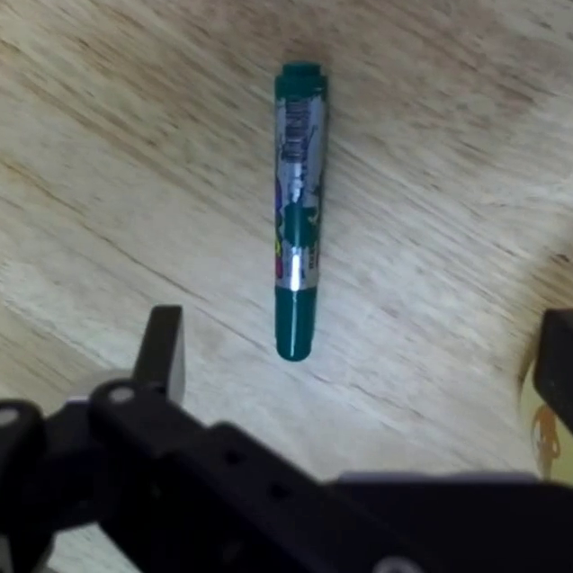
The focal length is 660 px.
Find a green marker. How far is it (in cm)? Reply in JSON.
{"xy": [299, 85], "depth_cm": 23.7}
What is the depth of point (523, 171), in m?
0.250
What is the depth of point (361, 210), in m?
0.264
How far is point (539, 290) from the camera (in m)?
0.261
